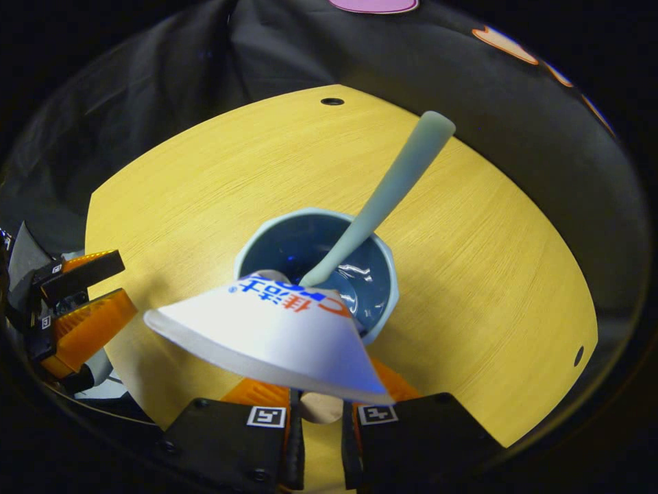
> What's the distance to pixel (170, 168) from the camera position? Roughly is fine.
Roughly 13 in.
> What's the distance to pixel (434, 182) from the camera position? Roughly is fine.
Roughly 13 in.
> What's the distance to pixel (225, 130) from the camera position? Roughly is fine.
Roughly 15 in.
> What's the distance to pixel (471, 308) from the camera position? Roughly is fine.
Roughly 10 in.
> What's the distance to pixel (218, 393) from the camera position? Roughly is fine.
Roughly 7 in.
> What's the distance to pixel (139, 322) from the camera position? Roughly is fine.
Roughly 9 in.
